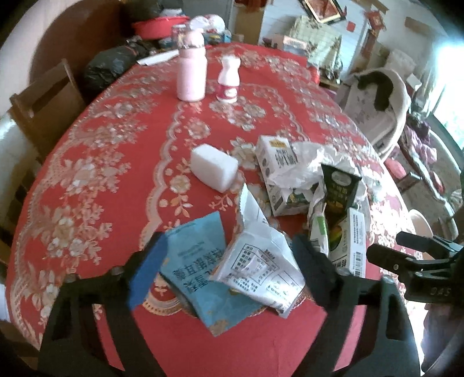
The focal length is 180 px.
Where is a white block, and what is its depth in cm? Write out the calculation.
Position in the image: (214, 166)
Opposite edges: (190, 155), (234, 179)
Span in pixels = √((234 - 190)² + (179 - 155)²) = 50 px
True span ≈ 6.3 cm
Depth = focal length × true span / span in pixels = 180 × 6.3 / 50 = 22.7 cm
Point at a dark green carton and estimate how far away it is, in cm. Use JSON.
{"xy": [339, 191], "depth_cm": 17.1}
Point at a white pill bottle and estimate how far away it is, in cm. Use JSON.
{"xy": [228, 81], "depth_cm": 34.1}
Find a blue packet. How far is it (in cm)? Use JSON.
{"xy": [197, 273], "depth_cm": 15.1}
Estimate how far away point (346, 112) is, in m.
0.894
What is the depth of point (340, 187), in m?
0.167
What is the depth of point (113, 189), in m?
0.213
